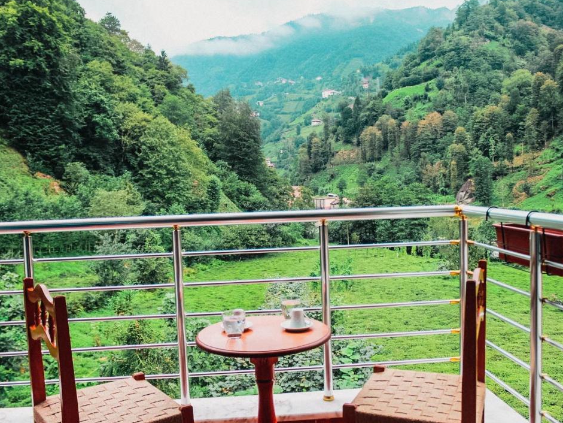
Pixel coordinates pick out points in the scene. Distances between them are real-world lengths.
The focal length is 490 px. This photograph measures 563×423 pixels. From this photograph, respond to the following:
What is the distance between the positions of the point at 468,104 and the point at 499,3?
8.12 meters

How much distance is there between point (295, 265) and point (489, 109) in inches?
538

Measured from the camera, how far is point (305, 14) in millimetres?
39696

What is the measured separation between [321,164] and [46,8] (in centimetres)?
1627

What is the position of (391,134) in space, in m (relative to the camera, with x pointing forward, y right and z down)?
(27.45, 6.17, -4.31)

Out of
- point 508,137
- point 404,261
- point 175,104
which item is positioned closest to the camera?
point 404,261

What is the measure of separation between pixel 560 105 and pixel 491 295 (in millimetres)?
11084

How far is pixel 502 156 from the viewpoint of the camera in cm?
2500

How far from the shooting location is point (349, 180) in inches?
1090

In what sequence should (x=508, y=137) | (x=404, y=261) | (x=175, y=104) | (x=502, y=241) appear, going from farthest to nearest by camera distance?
1. (x=175, y=104)
2. (x=508, y=137)
3. (x=404, y=261)
4. (x=502, y=241)

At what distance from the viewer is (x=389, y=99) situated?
30072 millimetres

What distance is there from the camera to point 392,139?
89.9ft

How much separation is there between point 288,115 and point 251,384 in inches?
1017

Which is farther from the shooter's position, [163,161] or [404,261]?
[163,161]

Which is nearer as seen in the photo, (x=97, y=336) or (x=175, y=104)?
(x=97, y=336)

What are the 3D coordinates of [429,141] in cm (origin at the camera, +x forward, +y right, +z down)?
(2672, 806, -384)

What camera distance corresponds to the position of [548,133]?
79.2ft

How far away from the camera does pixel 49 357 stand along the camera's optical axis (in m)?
11.4

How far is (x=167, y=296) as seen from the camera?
716 cm

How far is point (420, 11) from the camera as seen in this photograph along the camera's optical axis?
1512 inches

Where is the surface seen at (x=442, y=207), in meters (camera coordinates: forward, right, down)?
(2.19, 0.72, -0.02)

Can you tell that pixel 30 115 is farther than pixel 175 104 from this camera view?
No

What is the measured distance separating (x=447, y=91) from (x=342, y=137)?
650 centimetres
